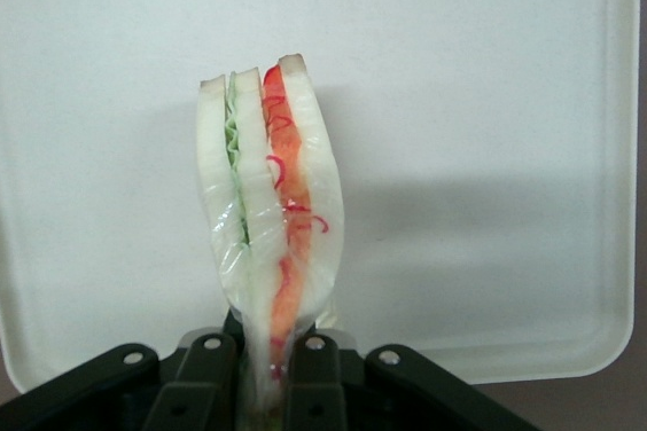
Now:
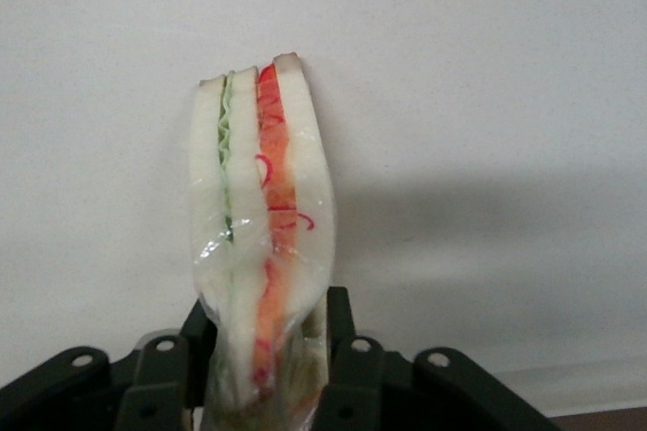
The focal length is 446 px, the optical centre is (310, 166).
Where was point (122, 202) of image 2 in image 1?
[154, 197]
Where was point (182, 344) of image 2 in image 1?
on the gripper
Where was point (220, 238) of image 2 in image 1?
[238, 239]
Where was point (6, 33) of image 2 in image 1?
[69, 58]
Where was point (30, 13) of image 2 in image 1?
[89, 43]
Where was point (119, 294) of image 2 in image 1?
[148, 270]
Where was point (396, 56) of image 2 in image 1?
[379, 95]
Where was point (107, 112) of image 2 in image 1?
[146, 126]
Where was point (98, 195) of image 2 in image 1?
[135, 191]
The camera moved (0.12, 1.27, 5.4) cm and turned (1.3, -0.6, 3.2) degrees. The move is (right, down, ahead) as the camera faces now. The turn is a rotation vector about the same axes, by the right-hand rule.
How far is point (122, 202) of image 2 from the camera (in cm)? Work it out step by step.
Same point in image 1: (154, 197)
Lens distortion: small
Corrected for the turn = (154, 197) rotated by (-1.3, 0.6, -3.2) degrees = (161, 216)
Shift in x = 161 − 122 = 39 px
Pixels from centre = 161 − 310 = -149 px
Depth = (focal length × move right − pixels from centre × move ahead) ÷ shift = (446 × 0.12 − (-149) × 5.4) ÷ 39 = (53.52 − (-804.6)) ÷ 39 = 858.12 ÷ 39 = 22.0 cm
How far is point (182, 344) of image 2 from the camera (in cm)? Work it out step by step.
Same point in image 1: it moves with the camera, so can't triangulate
Depth by eye ≈ 11.7 cm
